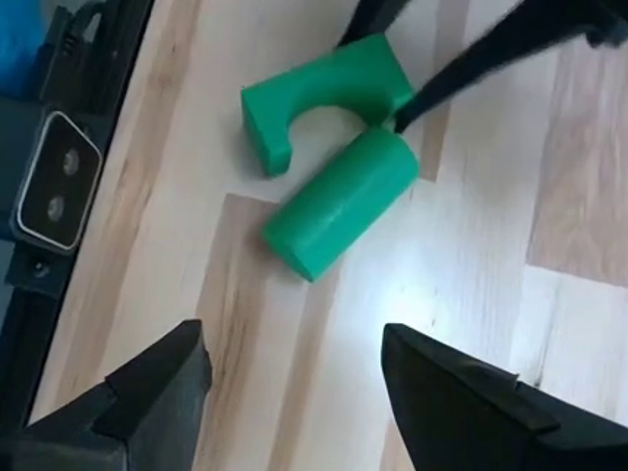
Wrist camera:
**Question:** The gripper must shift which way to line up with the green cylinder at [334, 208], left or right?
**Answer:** right

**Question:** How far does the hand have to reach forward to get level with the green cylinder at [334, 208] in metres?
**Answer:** around 0.077 m

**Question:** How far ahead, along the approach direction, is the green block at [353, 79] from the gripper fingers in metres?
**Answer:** around 0.105 m

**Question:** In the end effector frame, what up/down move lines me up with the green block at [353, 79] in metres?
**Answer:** up by 0.057 m

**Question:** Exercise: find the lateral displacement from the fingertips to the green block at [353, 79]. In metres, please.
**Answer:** right by 0.030 m

